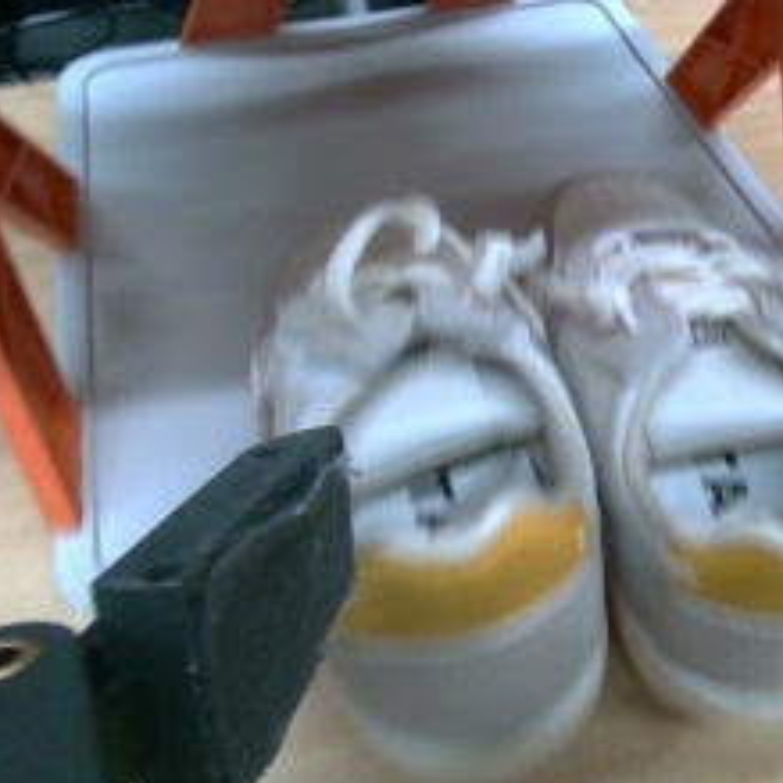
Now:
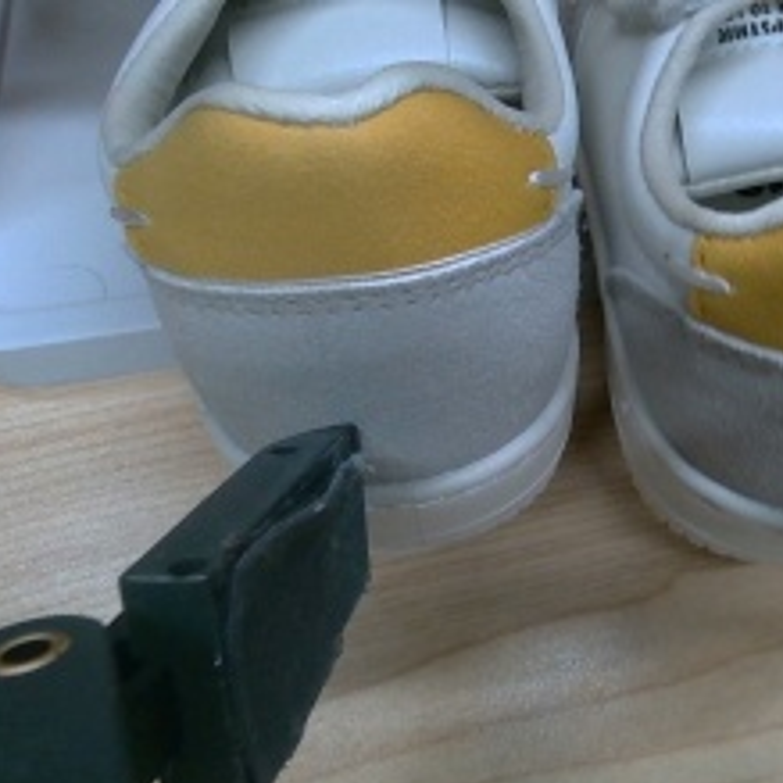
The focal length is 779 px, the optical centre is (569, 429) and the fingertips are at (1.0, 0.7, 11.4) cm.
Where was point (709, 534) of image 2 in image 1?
[699, 708]
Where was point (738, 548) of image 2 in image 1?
[720, 716]
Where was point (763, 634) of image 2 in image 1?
[746, 775]
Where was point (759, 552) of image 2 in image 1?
[736, 718]
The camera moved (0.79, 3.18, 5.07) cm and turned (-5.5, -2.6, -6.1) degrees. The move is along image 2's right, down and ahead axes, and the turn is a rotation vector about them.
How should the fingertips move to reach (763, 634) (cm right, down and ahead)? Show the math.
Same point in image 1: (746, 775)
Lens distortion: small
Corrected for the turn = (746, 775) rotated by (5.5, 2.6, 6.1) degrees = (743, 710)
Parallax in y = 710 - 634 = 76 px
Pixels from centre = 710 - 429 = 281 px
Depth = (focal length × move down - pixels from centre × move ahead) / parallax = (779 × 3.18 - 281 × 5.07) / 76 = (2477.22 - 1424.67) / 76 = 1052.55 / 76 = 13.8 cm
Right of the camera = (x - centre x) × depth / focal length = (763 - 569) × 13.8 / 779 = 3.4 cm
Down from the camera = (y - centre y) × depth / focal length = (634 - 429) × 13.8 / 779 = 3.6 cm
From the fingertips = (right, down, depth) - fingertips = (3.4, 3.6, 13.8) - (1.0, 0.7, 11.4) = (2.4, 2.9, 2.4) cm
Is that point where the fingertips would close? no
